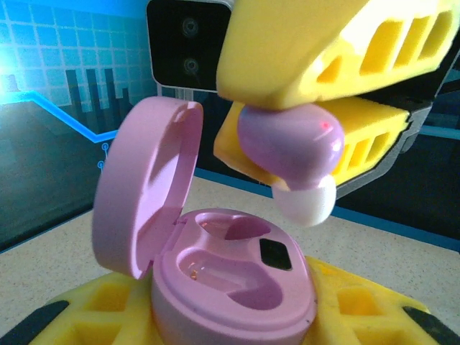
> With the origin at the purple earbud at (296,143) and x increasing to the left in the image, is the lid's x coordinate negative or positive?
positive
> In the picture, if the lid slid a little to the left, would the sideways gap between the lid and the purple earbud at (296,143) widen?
yes
